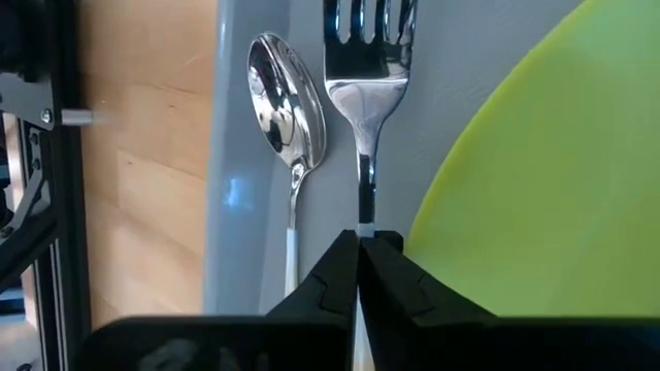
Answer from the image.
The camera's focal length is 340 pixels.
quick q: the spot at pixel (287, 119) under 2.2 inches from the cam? no
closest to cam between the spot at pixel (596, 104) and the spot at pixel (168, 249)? spot at pixel (596, 104)
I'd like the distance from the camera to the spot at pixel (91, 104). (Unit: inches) 10.2
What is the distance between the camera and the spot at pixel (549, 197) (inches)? 3.4
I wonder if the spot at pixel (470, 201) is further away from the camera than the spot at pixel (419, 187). no
